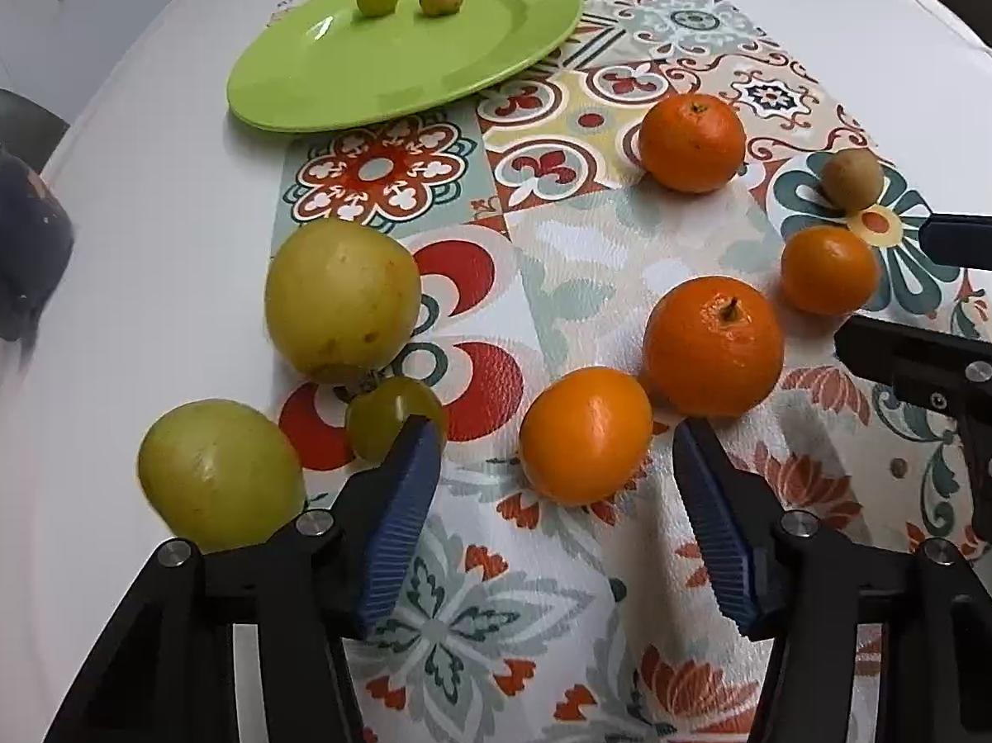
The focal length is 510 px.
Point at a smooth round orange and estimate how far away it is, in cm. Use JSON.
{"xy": [586, 430], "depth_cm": 11.6}
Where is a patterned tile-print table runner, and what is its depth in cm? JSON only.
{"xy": [554, 658], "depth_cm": 10.8}
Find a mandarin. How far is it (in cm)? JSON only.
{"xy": [692, 136], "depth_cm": 16.9}
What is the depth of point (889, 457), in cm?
13.1
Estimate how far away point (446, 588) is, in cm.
12.0
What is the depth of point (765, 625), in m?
0.062
